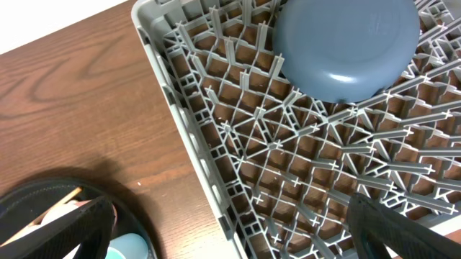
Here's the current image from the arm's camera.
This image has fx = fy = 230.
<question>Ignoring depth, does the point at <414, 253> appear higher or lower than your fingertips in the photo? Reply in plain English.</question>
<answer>The point at <414, 253> is lower in the photo.</answer>
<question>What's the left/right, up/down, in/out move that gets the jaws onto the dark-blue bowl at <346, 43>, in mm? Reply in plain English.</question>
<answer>For the jaws to reach the dark-blue bowl at <346, 43>, they need to travel 154 millimetres right, 46 millimetres up and 255 millimetres forward.</answer>
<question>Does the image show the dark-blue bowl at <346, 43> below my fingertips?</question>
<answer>No.</answer>
